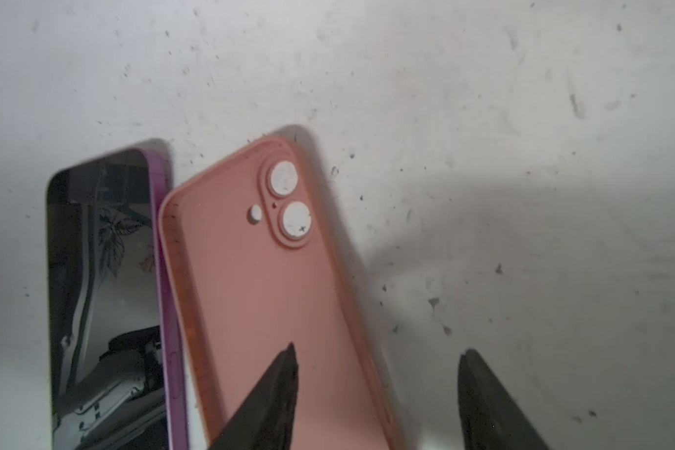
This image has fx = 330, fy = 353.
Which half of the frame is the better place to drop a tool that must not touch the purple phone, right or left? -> right
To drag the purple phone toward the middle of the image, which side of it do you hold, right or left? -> right
